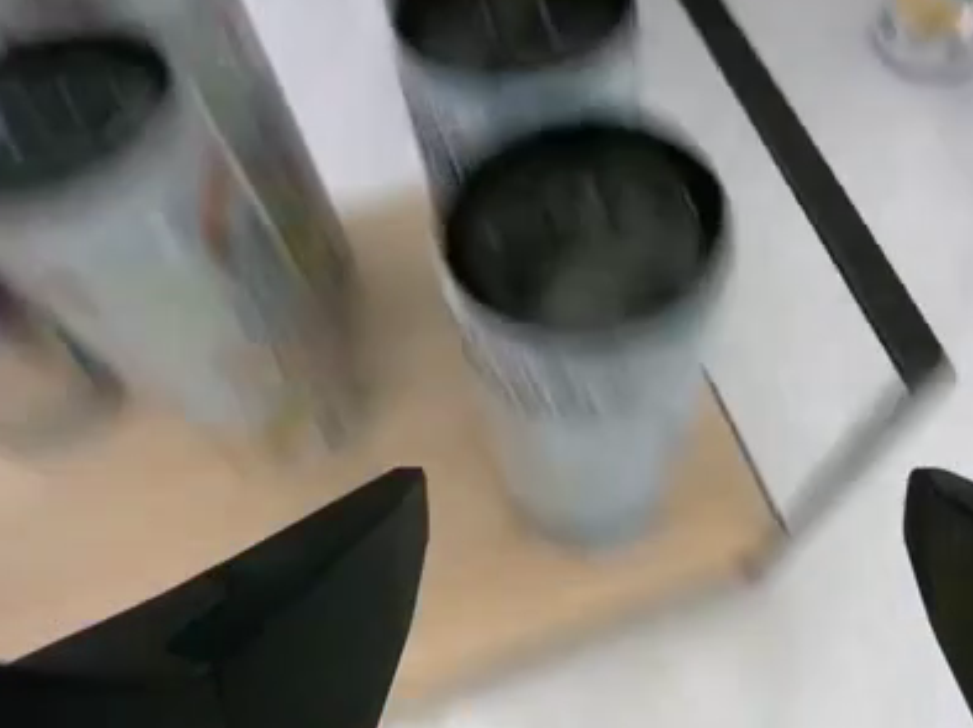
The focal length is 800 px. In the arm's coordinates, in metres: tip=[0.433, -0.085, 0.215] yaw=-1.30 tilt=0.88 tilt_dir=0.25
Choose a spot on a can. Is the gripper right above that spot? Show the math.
Can: at (584, 225)
Where the gripper would land: (600, 712)
Gap right in the image ≈ -0.011 m
Gap up in the image ≈ 0.061 m
Image right, in the arm's axes = (cos(yaw), sin(yaw)) = (cos(-1.30), sin(-1.30)) = (0.267, -0.964)
Image up, in the arm's axes = (-sin(yaw), cos(yaw)) = (0.964, 0.267)
Move = gap right × image right + gap up × image up = -0.011 × (0.267, -0.964) + 0.061 × (0.964, 0.267) = (0.056, 0.027) m
Target = tip + move = (0.433, -0.085) + (0.056, 0.027) = (0.489, -0.058) m
Distance to move = √(0.056² + 0.027²) = 0.062 m
Lined up (within 0.02 m)? 0.062 ≥ 0.02, so no
